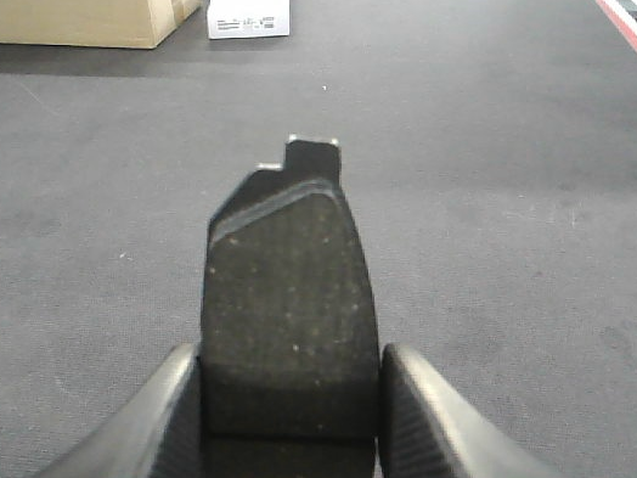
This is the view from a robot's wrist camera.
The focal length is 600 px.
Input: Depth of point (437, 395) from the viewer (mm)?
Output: 97
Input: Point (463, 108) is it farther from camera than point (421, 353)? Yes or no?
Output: yes
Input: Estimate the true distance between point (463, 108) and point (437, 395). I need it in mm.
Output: 735
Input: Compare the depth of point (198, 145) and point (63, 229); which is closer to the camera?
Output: point (63, 229)
